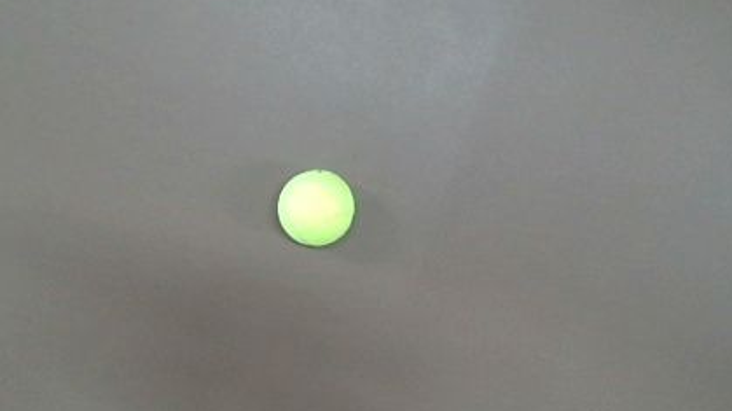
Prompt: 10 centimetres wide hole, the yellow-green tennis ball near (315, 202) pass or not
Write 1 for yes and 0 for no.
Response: 1

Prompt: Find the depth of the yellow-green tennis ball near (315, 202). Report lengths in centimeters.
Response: It's roughly 57.2 centimetres from the lens.

